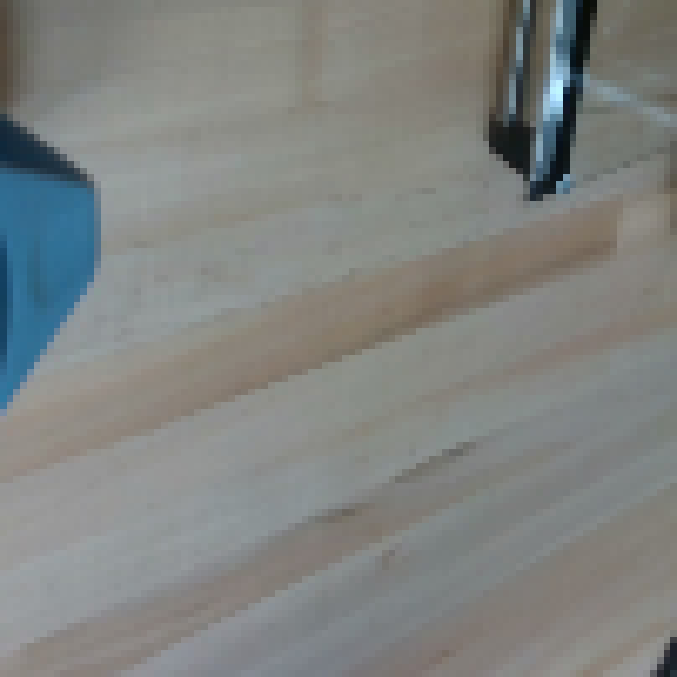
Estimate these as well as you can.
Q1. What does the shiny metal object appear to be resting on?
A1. A wooden surface

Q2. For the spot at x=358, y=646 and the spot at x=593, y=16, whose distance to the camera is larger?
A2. spot at x=358, y=646

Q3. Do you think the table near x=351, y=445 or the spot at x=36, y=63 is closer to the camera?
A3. spot at x=36, y=63

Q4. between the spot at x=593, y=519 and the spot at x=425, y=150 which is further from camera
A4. spot at x=593, y=519

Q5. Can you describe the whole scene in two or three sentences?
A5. The blurry close-up shows a pale wooden surface with streaky grain and a darker strip running diagonally across it. A blue angular object pokes in at the left edge, and a shiny metal object with dark parts is at the top right. A small dark shape is just visible in the bottom right corner.

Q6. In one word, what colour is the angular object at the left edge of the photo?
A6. Blue

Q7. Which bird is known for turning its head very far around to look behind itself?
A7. The owl

